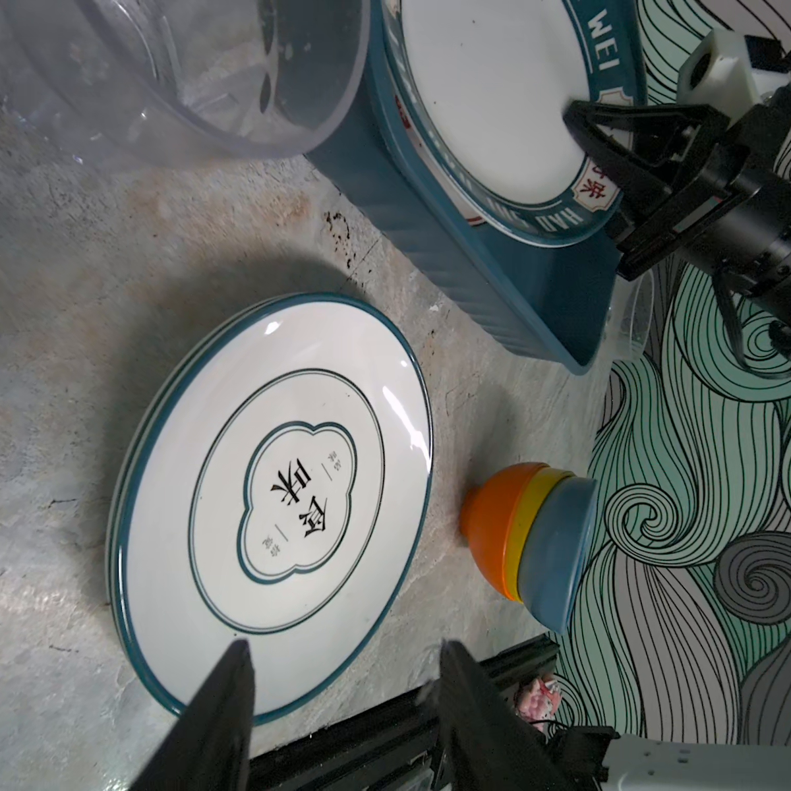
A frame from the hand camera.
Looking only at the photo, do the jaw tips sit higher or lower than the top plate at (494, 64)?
Lower

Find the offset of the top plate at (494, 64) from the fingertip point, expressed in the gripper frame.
Right: 0.088m / up: 0.138m / forward: 0.244m

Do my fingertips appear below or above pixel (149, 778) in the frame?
Above

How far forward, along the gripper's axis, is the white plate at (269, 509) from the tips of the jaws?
0.119m

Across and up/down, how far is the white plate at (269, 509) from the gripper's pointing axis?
Left: 0.036m / down: 0.057m

